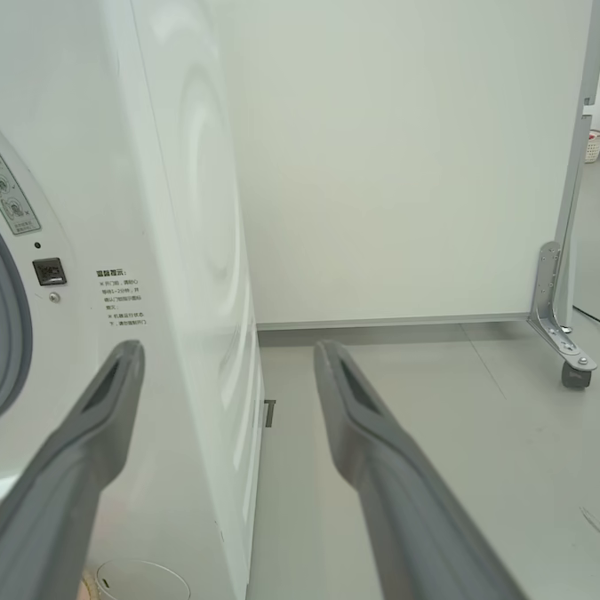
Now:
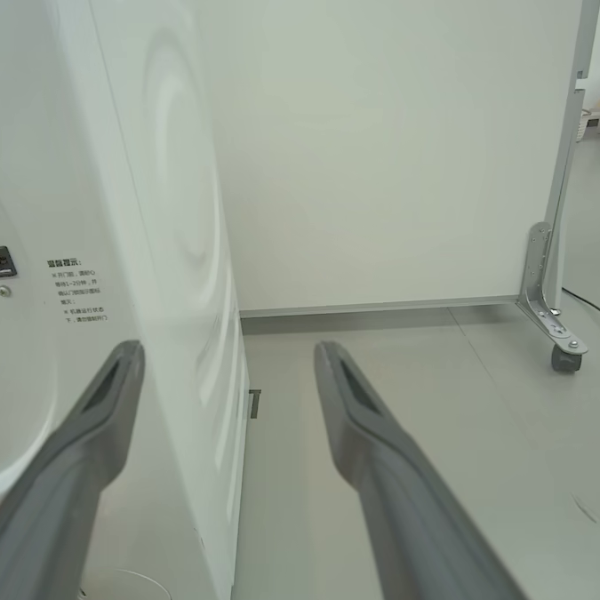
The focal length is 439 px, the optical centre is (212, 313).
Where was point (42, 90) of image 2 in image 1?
[101, 125]
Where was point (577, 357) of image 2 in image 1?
[586, 374]
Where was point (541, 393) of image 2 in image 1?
[551, 408]
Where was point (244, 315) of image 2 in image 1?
[261, 327]
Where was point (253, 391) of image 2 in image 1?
[268, 401]
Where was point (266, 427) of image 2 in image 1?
[280, 435]
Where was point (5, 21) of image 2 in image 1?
[73, 69]
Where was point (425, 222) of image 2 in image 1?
[437, 241]
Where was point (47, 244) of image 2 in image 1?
[97, 255]
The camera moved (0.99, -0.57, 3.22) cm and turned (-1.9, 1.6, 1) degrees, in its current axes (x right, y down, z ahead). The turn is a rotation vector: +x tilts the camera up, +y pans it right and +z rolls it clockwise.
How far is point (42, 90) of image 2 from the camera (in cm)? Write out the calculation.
Same point in image 1: (101, 125)
Lens distortion: small
With the camera's turn undone = (101, 125) rotated by (1.9, -1.6, -1) degrees = (83, 108)
Shift in x = 83 - 42 = 41 px
Pixels from centre = 83 - 212 = -129 px
Depth = (focal length × move right - pixels from centre × move ahead) / shift = (439 × 0.99 - (-129) × 3.22) / 41 = (434.61 - (-415.38)) / 41 = 849.99 / 41 = 20.7 cm
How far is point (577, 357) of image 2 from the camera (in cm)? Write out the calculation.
Same point in image 1: (586, 374)
Lens distortion: too large to triangulate
Depth ≈ 67.4 cm
